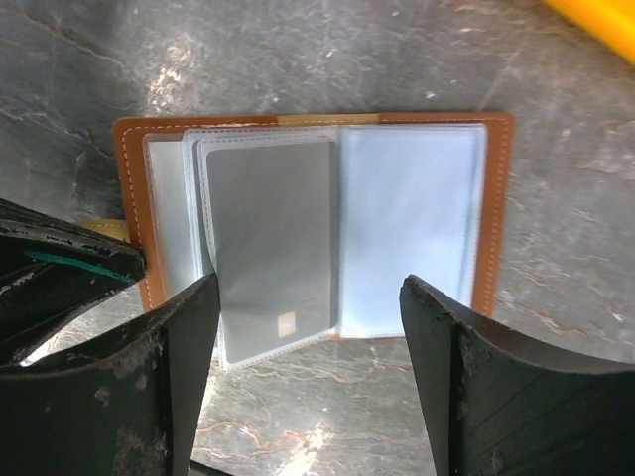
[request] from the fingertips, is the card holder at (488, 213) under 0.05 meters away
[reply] No
